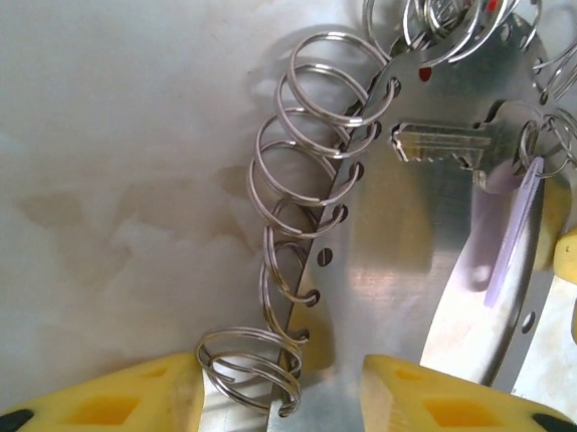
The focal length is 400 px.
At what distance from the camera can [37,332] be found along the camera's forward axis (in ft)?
0.242

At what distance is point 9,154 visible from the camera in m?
0.065

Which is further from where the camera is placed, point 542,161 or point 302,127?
point 542,161

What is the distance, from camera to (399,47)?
0.303 feet

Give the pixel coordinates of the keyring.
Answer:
[307, 202]

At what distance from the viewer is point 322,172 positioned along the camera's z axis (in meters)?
0.094

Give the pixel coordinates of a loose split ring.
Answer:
(250, 360)

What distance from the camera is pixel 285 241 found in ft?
0.299

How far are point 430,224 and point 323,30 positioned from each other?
0.177 feet

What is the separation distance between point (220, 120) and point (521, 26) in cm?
8.3

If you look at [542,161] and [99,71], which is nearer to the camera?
[99,71]

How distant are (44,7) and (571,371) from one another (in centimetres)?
23.0

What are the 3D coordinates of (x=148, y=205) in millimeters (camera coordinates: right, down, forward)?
(-28, -2, 78)

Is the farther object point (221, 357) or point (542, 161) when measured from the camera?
point (542, 161)

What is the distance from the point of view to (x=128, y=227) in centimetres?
7.7

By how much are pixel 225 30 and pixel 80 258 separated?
0.170 feet

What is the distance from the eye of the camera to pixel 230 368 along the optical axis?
0.094 metres

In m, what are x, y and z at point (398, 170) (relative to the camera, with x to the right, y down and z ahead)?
(0.025, -0.010, 0.091)

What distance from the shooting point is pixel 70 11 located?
0.212 ft
